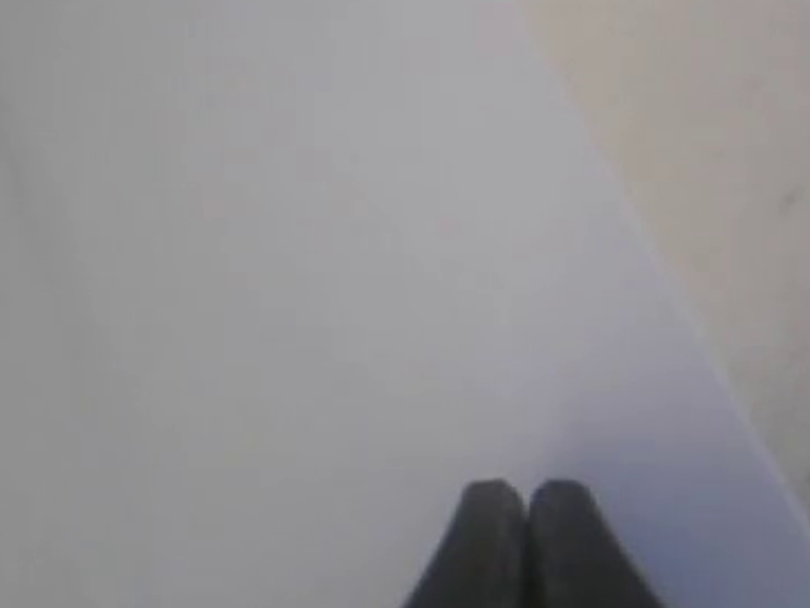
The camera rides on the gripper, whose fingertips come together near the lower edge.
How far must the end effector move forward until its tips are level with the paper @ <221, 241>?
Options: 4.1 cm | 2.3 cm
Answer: 4.1 cm
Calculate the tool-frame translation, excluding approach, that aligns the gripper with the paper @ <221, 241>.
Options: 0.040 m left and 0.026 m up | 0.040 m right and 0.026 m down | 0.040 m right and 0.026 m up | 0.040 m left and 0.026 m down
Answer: 0.040 m left and 0.026 m up
